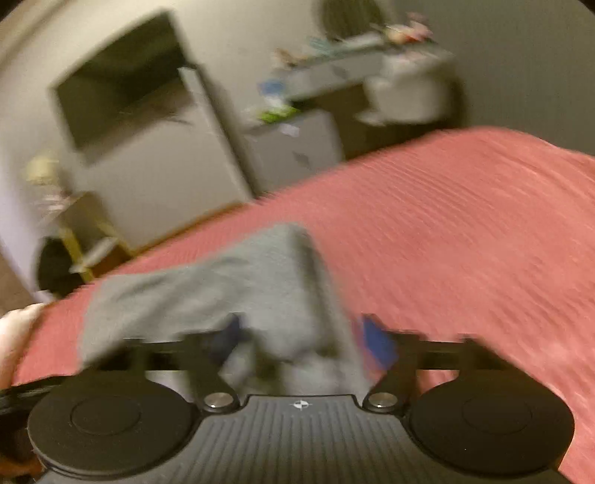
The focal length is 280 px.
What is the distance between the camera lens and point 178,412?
0.050 meters

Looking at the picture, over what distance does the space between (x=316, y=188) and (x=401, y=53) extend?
1.215m

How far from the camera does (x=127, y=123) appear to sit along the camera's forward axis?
1.506 meters

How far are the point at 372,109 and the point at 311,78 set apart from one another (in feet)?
1.167

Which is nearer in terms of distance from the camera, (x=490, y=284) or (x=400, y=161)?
(x=490, y=284)

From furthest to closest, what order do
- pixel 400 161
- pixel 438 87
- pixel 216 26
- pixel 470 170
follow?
1. pixel 216 26
2. pixel 438 87
3. pixel 400 161
4. pixel 470 170

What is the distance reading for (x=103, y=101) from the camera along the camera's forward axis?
1.325 metres

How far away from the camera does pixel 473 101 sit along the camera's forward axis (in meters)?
1.079

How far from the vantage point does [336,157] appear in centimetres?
139.8

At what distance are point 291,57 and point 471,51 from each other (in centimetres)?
100.9

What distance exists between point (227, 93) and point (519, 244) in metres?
1.683

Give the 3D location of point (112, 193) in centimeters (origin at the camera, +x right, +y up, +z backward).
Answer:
(-133.7, 36.8, -168.6)

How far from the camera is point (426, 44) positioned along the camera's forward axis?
3.755 ft

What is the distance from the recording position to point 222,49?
1.353 metres

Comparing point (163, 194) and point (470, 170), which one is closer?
point (470, 170)

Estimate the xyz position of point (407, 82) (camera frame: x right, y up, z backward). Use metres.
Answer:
(0.473, 0.702, -1.012)

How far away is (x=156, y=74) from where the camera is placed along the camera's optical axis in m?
1.344

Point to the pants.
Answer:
[223,295]
